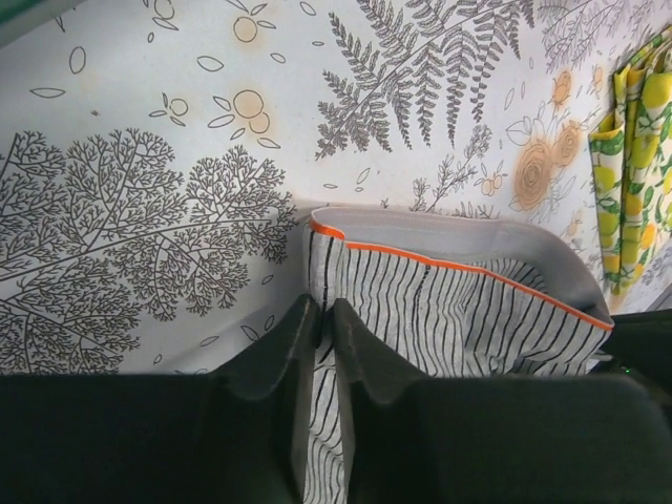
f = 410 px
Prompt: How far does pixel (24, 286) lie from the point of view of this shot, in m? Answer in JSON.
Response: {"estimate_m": 0.121}

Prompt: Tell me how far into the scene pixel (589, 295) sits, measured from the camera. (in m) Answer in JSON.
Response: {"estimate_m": 0.239}

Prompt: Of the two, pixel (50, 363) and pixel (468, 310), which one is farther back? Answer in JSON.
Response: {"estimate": "pixel (468, 310)"}

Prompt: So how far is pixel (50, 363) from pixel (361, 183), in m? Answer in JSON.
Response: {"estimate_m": 0.134}

